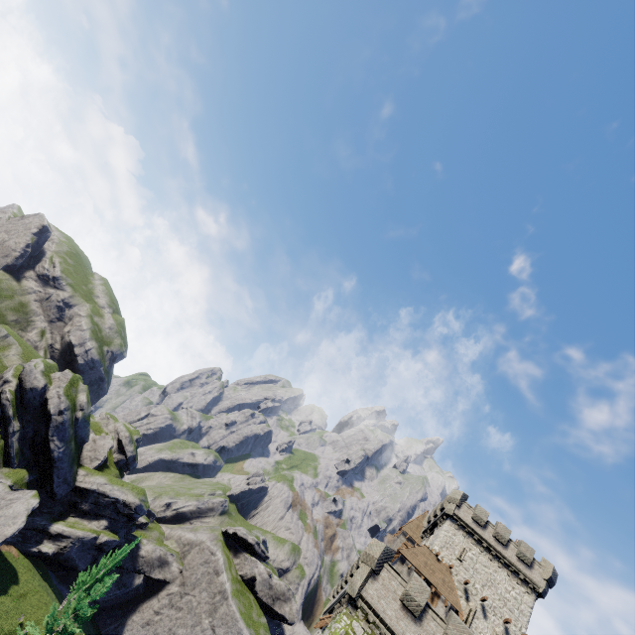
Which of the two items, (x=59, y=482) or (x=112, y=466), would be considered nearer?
(x=59, y=482)

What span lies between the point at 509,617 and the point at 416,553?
9.98 metres

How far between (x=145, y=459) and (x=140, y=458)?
1.18m

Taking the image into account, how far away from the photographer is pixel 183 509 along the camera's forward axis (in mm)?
65500

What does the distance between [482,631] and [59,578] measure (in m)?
57.2

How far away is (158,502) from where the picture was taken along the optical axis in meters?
63.6

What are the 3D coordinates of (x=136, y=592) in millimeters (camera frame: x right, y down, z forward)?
(-28462, 43278, 49906)

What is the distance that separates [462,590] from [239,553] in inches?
1658

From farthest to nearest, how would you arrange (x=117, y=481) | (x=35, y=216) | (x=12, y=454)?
(x=35, y=216)
(x=117, y=481)
(x=12, y=454)

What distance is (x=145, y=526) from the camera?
55.2 metres

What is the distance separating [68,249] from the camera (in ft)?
249

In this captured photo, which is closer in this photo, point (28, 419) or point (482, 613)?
point (482, 613)

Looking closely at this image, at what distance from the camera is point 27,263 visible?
218 feet

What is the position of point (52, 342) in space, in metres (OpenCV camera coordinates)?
(-53.19, 5.07, 63.62)

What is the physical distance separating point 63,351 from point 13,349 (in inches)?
508

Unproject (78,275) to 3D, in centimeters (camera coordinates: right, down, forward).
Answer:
(-5585, -987, 7431)

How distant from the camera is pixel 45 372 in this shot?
44.4m

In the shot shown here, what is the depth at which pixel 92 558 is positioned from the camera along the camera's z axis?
4612 centimetres

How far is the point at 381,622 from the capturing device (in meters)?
20.7

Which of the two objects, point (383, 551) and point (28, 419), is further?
point (28, 419)

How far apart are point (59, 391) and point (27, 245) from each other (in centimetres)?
3902

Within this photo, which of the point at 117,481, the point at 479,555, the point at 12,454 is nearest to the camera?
the point at 479,555

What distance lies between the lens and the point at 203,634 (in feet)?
149
